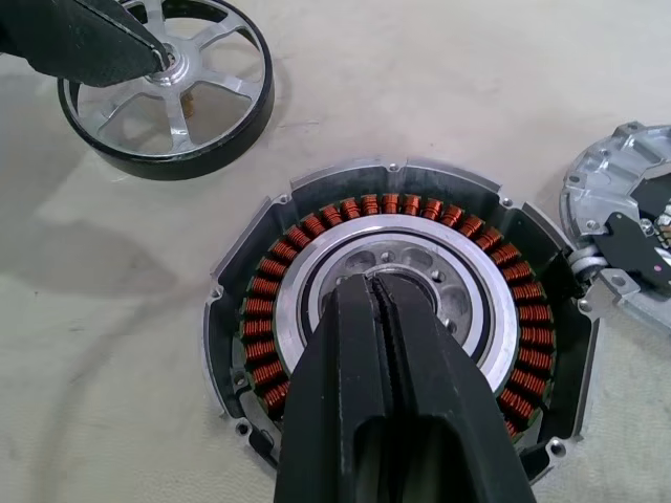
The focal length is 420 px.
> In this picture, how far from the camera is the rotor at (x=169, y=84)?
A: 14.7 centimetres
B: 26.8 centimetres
A
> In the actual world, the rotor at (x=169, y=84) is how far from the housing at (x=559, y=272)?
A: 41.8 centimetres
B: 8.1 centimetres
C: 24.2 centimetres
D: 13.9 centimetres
D
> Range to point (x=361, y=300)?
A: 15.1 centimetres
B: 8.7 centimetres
B
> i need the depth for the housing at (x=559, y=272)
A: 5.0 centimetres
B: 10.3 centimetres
B
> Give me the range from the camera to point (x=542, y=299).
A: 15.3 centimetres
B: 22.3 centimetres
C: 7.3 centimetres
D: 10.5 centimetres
D
